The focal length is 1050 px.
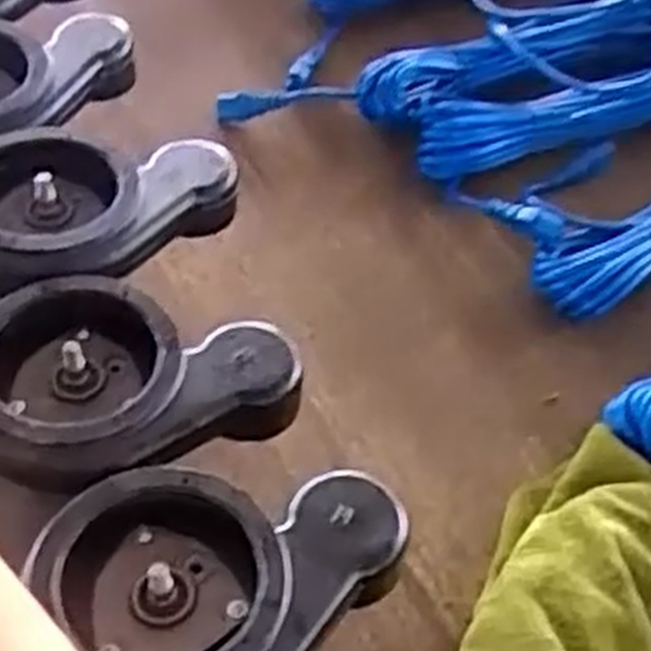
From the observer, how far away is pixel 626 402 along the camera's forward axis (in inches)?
28.38

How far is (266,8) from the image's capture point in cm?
106.6

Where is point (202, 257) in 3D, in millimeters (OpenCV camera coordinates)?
(-96, -53, 816)

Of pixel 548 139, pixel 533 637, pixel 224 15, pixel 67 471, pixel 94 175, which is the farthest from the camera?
pixel 224 15

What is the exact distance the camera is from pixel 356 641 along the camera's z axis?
62.9 cm

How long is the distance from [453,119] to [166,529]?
525 millimetres

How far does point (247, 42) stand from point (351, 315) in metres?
0.381

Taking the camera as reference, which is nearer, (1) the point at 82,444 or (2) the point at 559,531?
(1) the point at 82,444

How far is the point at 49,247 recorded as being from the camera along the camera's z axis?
0.570 m

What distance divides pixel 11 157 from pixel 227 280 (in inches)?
8.90

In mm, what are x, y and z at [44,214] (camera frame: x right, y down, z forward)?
(-166, -66, 614)

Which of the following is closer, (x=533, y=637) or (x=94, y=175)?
(x=533, y=637)

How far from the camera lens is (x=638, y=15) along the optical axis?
1.018m

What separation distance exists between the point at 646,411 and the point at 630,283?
139mm

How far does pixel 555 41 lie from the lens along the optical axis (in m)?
1.000

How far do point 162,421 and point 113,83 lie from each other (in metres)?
0.303

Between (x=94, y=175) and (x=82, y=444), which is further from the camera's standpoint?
(x=94, y=175)

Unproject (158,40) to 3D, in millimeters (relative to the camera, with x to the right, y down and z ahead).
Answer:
(-170, -290, 1069)

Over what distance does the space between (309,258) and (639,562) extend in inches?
13.49

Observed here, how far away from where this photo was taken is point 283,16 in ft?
3.490

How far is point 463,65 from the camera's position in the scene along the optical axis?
94.9 cm

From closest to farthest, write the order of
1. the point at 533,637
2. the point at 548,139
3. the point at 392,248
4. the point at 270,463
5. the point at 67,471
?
1. the point at 67,471
2. the point at 533,637
3. the point at 270,463
4. the point at 392,248
5. the point at 548,139

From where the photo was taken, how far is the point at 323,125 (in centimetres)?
93.6
